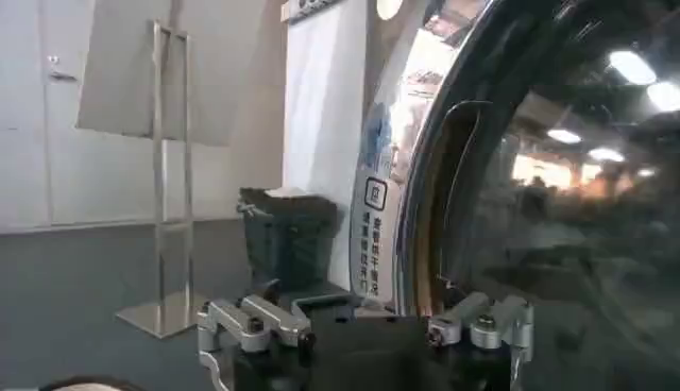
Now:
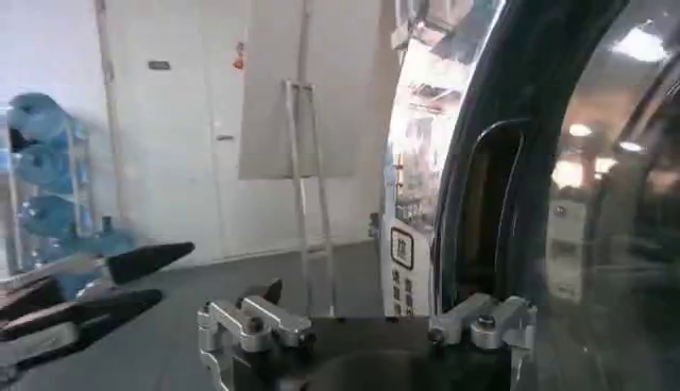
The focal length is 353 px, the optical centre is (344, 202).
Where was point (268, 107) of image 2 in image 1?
[127, 49]
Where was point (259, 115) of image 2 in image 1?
[115, 56]
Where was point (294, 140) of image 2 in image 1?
[158, 95]
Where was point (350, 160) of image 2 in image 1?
[222, 128]
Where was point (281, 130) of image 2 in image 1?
[142, 79]
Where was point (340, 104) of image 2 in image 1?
[217, 65]
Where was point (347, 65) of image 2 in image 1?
[230, 24]
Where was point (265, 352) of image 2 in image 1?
on the gripper
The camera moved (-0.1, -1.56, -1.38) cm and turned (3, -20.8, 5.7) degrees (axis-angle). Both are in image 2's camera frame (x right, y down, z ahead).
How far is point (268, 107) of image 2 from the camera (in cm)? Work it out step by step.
In image 1: (127, 49)
Lens distortion: small
Corrected for the turn = (127, 49) rotated by (-3, 20.8, -5.7) degrees = (268, 103)
Disparity in y = 103 - 107 = -4 px, too small to triangulate
Depth: about 125.3 cm
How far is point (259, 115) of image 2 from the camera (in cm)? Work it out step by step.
In image 1: (115, 56)
Lens distortion: small
Corrected for the turn = (115, 56) rotated by (-3, 20.8, -5.7) degrees = (260, 110)
Disparity in y = 110 - 115 = -5 px, too small to triangulate
Depth: about 124.4 cm
